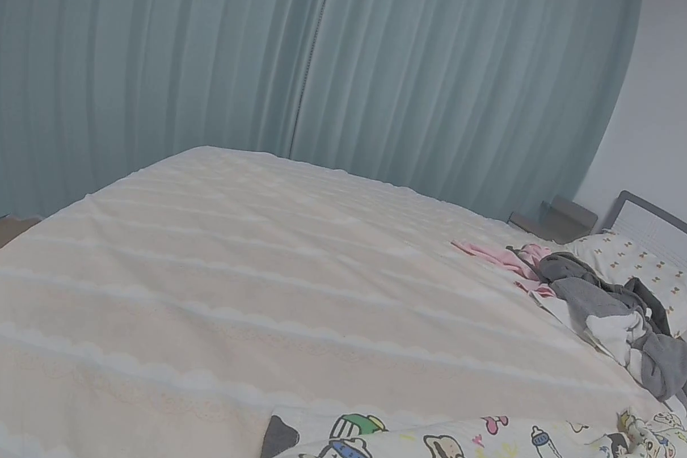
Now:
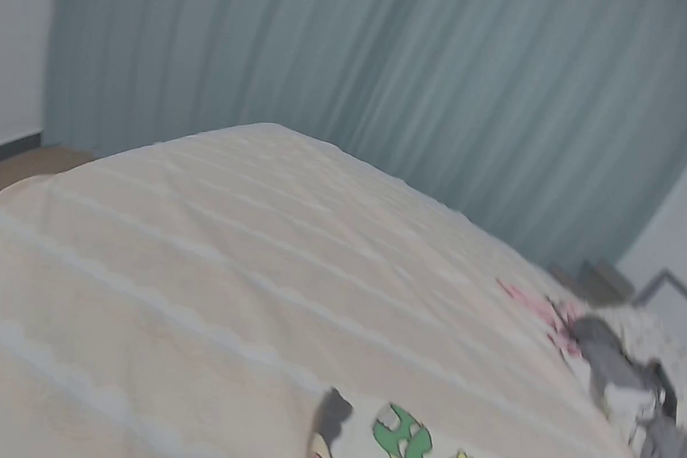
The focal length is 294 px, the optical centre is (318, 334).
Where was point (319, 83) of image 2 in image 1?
[239, 96]
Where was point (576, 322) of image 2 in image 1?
[543, 263]
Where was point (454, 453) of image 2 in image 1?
[423, 431]
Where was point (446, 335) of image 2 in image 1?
[401, 312]
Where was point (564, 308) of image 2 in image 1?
[528, 253]
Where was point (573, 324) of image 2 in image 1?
[540, 266]
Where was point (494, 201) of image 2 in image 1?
[439, 167]
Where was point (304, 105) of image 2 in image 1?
[230, 121]
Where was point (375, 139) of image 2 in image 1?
[307, 137]
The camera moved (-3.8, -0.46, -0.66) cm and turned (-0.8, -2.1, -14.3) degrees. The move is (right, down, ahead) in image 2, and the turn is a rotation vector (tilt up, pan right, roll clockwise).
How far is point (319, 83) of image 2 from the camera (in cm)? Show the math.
Match in image 1: (239, 96)
Lens distortion: too large to triangulate
Estimated depth ~ 97.0 cm
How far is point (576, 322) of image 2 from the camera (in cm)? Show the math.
Match in image 1: (543, 263)
Lens distortion: too large to triangulate
Estimated depth ~ 50.5 cm
